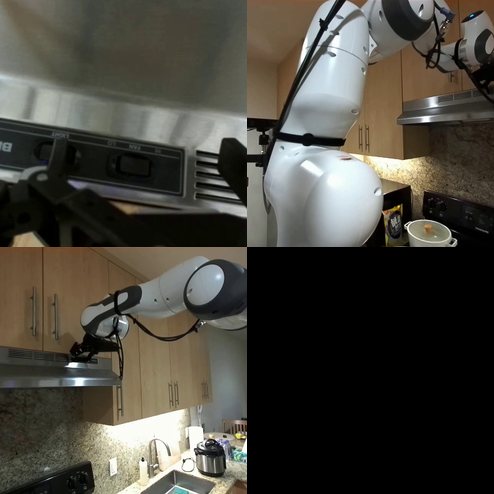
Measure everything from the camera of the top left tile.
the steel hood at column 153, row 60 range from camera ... 0.158 m.
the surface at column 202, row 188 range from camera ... 0.176 m.
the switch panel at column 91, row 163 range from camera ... 0.167 m.
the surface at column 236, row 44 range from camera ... 0.149 m.
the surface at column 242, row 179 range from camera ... 0.144 m.
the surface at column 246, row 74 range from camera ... 0.165 m.
